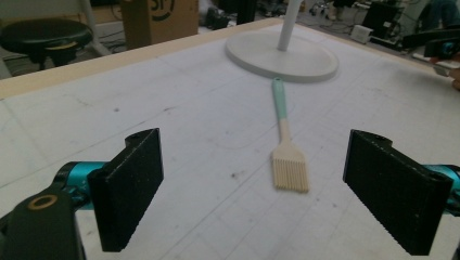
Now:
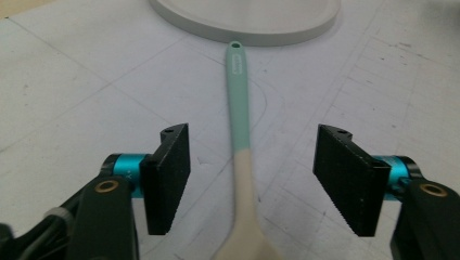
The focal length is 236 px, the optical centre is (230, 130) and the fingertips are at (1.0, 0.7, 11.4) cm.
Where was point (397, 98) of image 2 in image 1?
[367, 113]
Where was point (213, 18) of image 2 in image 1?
[264, 65]
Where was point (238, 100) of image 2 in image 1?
[280, 103]
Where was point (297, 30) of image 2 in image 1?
[313, 75]
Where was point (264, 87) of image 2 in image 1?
[293, 100]
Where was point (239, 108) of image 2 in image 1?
[281, 106]
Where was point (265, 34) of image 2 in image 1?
[294, 75]
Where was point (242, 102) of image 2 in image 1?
[282, 104]
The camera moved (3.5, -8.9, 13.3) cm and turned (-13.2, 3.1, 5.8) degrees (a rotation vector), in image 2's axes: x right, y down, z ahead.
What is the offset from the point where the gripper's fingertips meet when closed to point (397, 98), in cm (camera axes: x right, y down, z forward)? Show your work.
In image 1: (367, 113)
Lens distortion: small
With the camera's turn undone = (367, 113) rotated by (13.2, -3.1, -5.8) degrees = (352, 44)
Disparity in y = 44 - 98 = -54 px
Pixels from centre = 44 - 130 = -86 px
Depth = (focal length × move down - pixels from centre × move ahead) / disparity = (236 × (-8.9) - (-86) × 13.3) / (-54) = (-2100.4 - (-1143.8)) / (-54) = -956.6 / (-54) = 17.7 cm
Right of the camera ≈ 12.7 cm
Down from the camera ≈ -2.5 cm
Offset = (right, down, depth) - fingertips = (12.7, -2.5, 17.7) - (1.0, 0.7, 11.4) = (11.7, -3.2, 6.3) cm
Is that point where the fingertips would close? no
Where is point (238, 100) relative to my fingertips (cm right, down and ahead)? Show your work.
In image 1: (280, 103)
Lens distortion: small
With the camera's turn undone = (280, 103) rotated by (13.2, -3.1, -5.8) degrees = (263, 41)
Disparity in y = 41 - 100 = -59 px
Pixels from centre = 41 - 130 = -89 px
Depth = (focal length × move down - pixels from centre × move ahead) / disparity = (236 × (-8.9) - (-89) × 13.3) / (-59) = (-2100.4 - (-1183.7)) / (-59) = -916.7 / (-59) = 15.5 cm
Right of the camera = (x - centre x) × depth / focal length = (238 - 230) × 15.5 / 236 = 0.5 cm
Down from the camera = (y - centre y) × depth / focal length = (100 - 130) × 15.5 / 236 = -2.0 cm
Offset = (right, down, depth) - fingertips = (0.5, -2.0, 15.5) - (1.0, 0.7, 11.4) = (-0.5, -2.7, 4.1) cm
Is that point where the fingertips would close? no
